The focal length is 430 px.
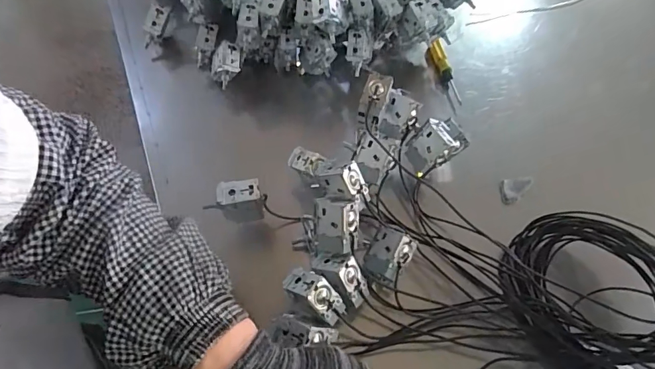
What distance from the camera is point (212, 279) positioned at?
0.990 feet

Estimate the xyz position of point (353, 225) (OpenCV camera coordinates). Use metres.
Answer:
(0.023, 0.037, 0.381)

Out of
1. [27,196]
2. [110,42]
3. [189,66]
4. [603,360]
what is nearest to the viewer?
[27,196]

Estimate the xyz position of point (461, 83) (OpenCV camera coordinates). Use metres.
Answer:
(0.177, -0.133, 0.569)

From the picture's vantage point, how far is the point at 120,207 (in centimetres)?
30.5

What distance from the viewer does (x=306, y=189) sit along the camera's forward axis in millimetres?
491

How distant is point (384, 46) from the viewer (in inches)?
23.48

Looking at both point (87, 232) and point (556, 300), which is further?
point (556, 300)

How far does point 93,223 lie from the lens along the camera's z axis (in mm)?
291

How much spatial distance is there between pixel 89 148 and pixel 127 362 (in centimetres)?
14.9

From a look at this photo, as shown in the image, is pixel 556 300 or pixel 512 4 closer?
pixel 556 300

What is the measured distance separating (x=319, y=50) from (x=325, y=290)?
0.310 metres

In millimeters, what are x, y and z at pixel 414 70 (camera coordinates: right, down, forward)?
(126, -165, 622)

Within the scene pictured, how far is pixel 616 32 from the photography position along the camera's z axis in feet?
2.091

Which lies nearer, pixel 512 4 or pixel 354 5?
pixel 354 5

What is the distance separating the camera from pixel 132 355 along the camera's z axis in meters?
0.282

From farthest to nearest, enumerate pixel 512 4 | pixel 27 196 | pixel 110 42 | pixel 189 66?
1. pixel 110 42
2. pixel 512 4
3. pixel 189 66
4. pixel 27 196

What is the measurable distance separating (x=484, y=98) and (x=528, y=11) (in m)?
0.202

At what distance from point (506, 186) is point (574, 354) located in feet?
0.600

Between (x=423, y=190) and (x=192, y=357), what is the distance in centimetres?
32.9

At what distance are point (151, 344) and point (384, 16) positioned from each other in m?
0.435

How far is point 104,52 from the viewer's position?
182.6 centimetres

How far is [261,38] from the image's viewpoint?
1.698 ft
